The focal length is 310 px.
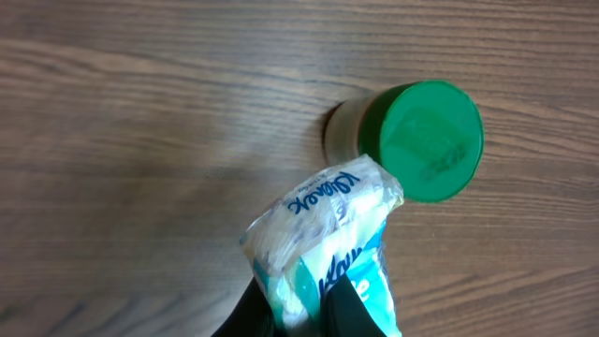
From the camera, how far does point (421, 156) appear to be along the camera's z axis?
0.524ft

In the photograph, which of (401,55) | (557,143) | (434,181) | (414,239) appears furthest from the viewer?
(557,143)

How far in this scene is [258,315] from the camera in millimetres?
61

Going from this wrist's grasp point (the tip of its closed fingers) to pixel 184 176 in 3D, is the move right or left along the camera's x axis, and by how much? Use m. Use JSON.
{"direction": "left", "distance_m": 0.079}

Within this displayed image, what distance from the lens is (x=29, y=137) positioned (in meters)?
0.18

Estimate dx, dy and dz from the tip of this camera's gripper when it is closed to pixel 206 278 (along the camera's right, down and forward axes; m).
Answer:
(-0.068, 0.045, 0.124)

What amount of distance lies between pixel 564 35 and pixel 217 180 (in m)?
0.34

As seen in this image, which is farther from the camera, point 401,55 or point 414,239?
point 414,239

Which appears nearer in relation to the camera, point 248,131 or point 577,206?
point 248,131

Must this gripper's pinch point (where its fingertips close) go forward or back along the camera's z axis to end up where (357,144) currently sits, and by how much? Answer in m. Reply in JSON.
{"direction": "forward", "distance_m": 0.077}

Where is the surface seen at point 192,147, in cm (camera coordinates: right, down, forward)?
(-7.4, -1.5, 20.8)

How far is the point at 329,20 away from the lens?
22.5cm

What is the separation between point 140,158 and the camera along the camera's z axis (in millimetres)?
201

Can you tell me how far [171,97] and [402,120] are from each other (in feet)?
0.48

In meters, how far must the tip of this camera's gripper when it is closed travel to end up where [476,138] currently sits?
0.13

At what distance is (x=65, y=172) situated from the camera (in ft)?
0.62

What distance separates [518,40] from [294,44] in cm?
21.0

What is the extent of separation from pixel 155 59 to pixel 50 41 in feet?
0.19

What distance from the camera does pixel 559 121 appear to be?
0.961 ft

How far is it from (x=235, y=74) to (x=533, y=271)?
341mm

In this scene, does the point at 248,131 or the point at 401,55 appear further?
the point at 401,55

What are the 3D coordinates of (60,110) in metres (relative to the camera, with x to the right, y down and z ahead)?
(-0.149, -0.036, 0.186)

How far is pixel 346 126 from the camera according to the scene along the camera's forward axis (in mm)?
190

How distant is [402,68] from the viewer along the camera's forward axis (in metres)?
0.24

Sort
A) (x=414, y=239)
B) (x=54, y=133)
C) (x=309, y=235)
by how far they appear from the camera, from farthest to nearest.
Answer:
(x=414, y=239) → (x=54, y=133) → (x=309, y=235)

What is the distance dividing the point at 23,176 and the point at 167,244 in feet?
0.31

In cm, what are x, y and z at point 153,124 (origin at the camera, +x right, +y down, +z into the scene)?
(-9.8, -3.0, 20.1)
